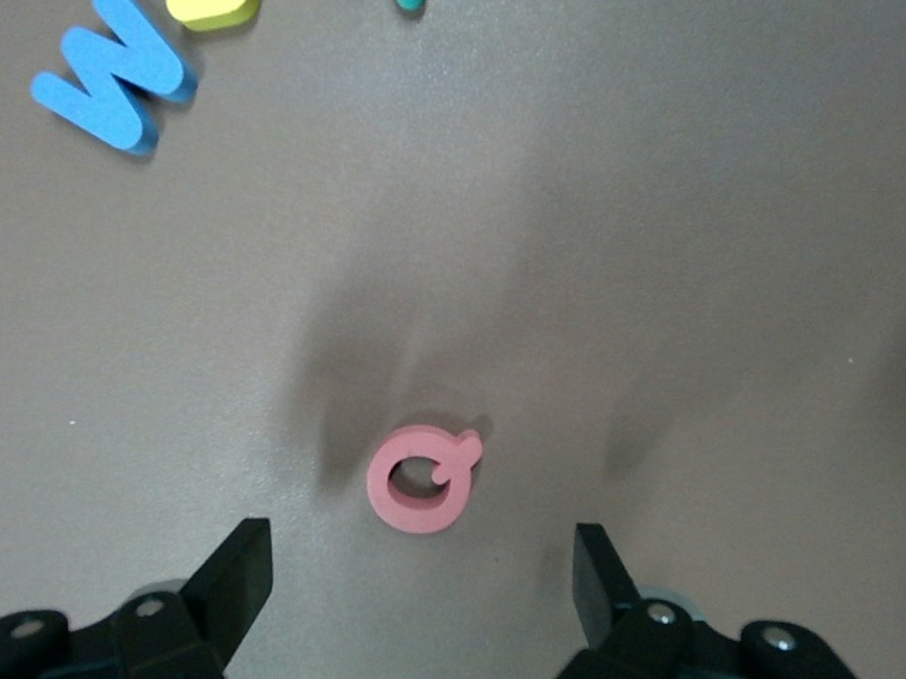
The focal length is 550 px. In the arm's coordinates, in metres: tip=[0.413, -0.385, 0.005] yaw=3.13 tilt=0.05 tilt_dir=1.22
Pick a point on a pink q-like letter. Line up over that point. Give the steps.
Pink q-like letter: pixel (455, 453)
Going straight down, the gripper lands at: (426, 532)
Error right in the image ≈ 0.010 m
Error up in the image ≈ 0.029 m
Image right, in the arm's axes = (cos(yaw), sin(yaw)) = (cos(3.13), sin(3.13)) = (-1.000, 0.012)
Image up, in the arm's axes = (-sin(yaw), cos(yaw)) = (-0.012, -1.000)
Move = error right · image right + error up · image up = 0.010 · (-1.000, 0.012) + 0.029 · (-0.012, -1.000) = (-0.010, -0.029) m
Goal = tip + move = (0.413, -0.385) + (-0.010, -0.029) = (0.403, -0.414) m
Length of the move = √((-0.010)² + (-0.029)²) = 0.031 m
Lined up before moving (within 0.02 m)? 0.031 ≥ 0.02, so no
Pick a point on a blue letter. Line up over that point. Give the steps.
Blue letter: pixel (143, 62)
Going straight down, the gripper lands at: (426, 532)
Error right in the image ≈ -0.074 m
Error up in the image ≈ 0.142 m
Image right, in the arm's axes = (cos(yaw), sin(yaw)) = (cos(3.13), sin(3.13)) = (-1.000, 0.012)
Image up, in the arm's axes = (-sin(yaw), cos(yaw)) = (-0.012, -1.000)
Move = error right · image right + error up · image up = -0.074 · (-1.000, 0.012) + 0.142 · (-0.012, -1.000) = (0.072, -0.143) m
Goal = tip + move = (0.413, -0.385) + (0.072, -0.143) = (0.485, -0.528) m
Length of the move = √(0.072² + (-0.143)²) = 0.160 m
Lined up before moving (within 0.02 m)? 0.160 ≥ 0.02, so no
